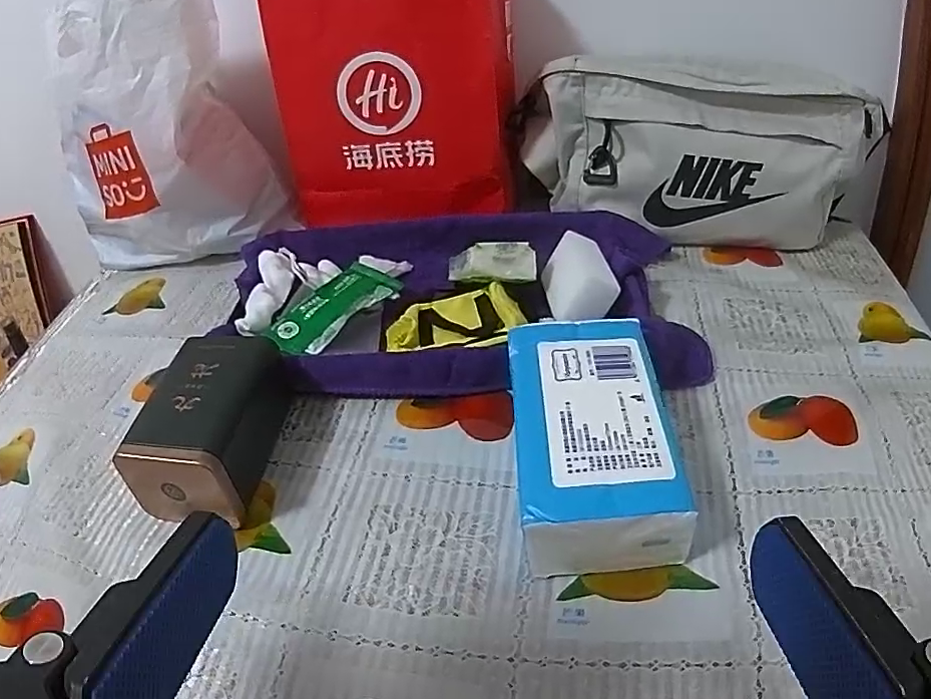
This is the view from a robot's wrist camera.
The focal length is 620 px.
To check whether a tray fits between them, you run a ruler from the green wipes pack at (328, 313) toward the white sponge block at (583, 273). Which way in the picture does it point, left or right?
Right
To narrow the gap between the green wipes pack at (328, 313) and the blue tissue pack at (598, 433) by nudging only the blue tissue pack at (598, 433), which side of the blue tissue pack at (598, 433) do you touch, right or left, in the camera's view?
Right
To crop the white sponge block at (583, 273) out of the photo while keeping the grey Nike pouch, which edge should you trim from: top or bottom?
Bottom
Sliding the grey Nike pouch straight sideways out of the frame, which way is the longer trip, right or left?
Left
